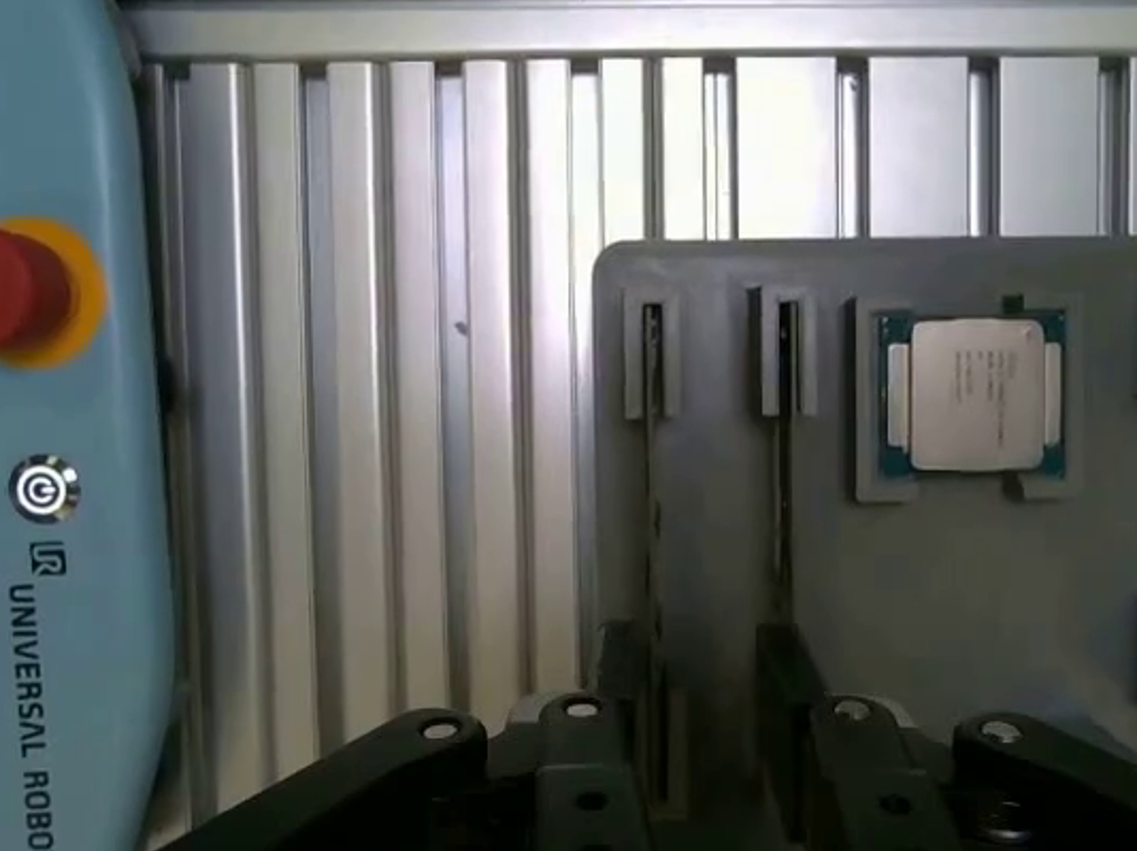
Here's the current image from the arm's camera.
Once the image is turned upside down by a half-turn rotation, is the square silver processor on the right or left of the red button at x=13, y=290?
left
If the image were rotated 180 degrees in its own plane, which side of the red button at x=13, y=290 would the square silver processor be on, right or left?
left
